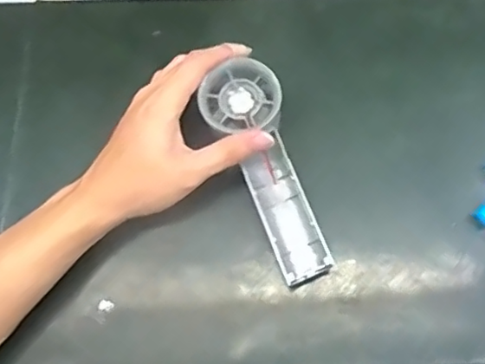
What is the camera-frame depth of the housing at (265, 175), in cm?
40.7
